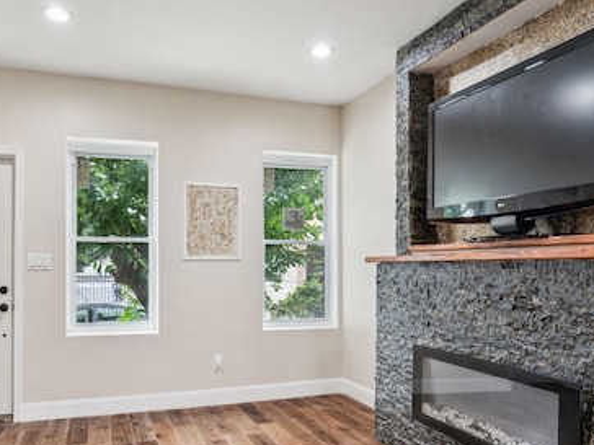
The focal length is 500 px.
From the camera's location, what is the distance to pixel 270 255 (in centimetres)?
442

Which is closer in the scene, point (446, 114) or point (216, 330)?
point (446, 114)

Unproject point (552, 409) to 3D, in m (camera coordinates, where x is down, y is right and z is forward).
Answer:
(0.79, 1.06, 2.11)

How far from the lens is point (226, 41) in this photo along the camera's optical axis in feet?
10.9

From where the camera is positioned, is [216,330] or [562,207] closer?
[562,207]

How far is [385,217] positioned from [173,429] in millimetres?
2232

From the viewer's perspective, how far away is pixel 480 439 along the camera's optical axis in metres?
2.44

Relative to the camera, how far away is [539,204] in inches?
93.7

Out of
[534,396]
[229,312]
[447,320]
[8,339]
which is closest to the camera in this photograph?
[534,396]

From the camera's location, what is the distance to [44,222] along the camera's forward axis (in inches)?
141

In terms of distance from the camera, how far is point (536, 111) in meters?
2.44

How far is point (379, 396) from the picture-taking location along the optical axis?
3.27m

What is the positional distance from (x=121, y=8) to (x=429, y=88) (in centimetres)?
199

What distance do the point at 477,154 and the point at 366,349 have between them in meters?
1.98

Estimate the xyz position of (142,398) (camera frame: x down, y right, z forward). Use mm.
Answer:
(1401, -1228, 3728)

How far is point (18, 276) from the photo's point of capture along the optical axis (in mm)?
3474

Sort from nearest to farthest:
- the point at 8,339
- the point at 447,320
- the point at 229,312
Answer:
the point at 447,320, the point at 8,339, the point at 229,312

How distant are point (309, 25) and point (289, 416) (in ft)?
8.98

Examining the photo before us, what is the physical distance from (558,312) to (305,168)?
2.85 metres

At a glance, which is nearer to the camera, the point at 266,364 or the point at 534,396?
the point at 534,396

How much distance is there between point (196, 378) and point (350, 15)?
2868mm

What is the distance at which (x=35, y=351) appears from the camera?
137 inches

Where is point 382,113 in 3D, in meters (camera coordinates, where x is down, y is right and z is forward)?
(-0.84, 0.65, 4.05)
